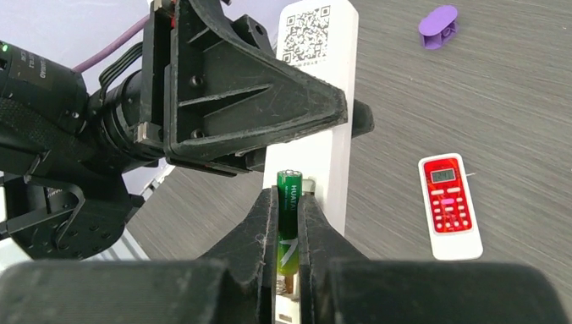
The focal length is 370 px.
### Checking: how far is the spot at pixel [28, 57] from my camera right now? Roughly is fine. Answer in a sentence.
Seen from the camera, the spot at pixel [28, 57] lies at a depth of 8 inches.

### In this photo, does the spot at pixel [565, 159] lie less than 10 inches from the point the shot was taken from? True or false?
false

### Taking the spot at pixel [266, 280] as the closer one, how much farther is the spot at pixel [365, 224]? Roughly is fine. Answer in a sentence.
The spot at pixel [365, 224] is farther from the camera than the spot at pixel [266, 280] by 16 inches.

### What's the camera's distance to the spot at pixel [97, 167]? Roughly is fine. Answer in a sentence.
The scene depth at the spot at pixel [97, 167] is 10 inches.

### camera-to-spot at pixel [385, 13] minus camera-to-spot at pixel [33, 232]? Roughly is fine. Answer in a sentence.
The distance from the camera to the spot at pixel [385, 13] minus the distance to the spot at pixel [33, 232] comes out to 15 inches.

### Please compute the straight-line distance between the spot at pixel [385, 13] and the spot at pixel [33, 232]. Roughly is fine. Answer in a sentence.
Between the spot at pixel [385, 13] and the spot at pixel [33, 232], the distance is 24 inches.

